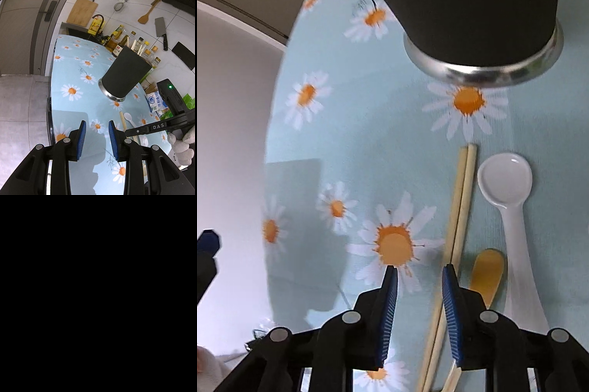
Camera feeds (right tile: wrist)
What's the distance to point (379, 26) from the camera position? 17.3 cm.
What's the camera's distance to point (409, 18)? 10.3 cm.
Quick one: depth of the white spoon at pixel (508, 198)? 11.6 cm.
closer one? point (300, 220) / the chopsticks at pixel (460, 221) The chopsticks at pixel (460, 221).
